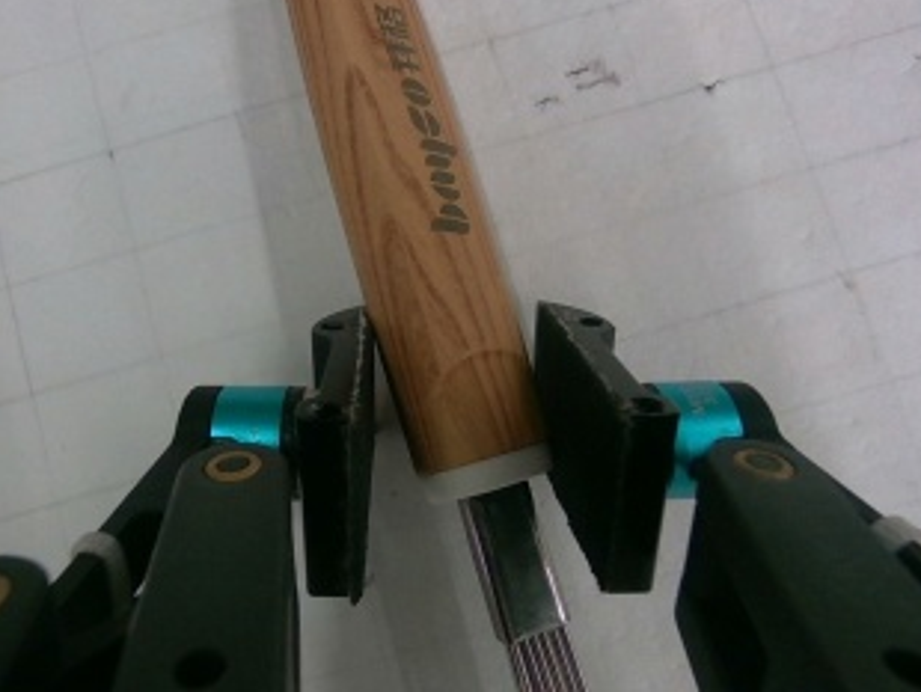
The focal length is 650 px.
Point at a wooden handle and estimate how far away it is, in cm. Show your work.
Pixel: (399, 164)
Opposite edges: (352, 246), (483, 206)
Size in pixels = √((483 − 352)² + (246 − 206)²) = 137 px
Real size ≈ 2.0 cm
Distance from the camera = focal length × real size ÷ size in pixels = 650 × 2.0 ÷ 137 = 9.5 cm
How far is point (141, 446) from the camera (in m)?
0.112
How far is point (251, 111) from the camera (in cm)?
11.8
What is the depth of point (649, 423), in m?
0.062
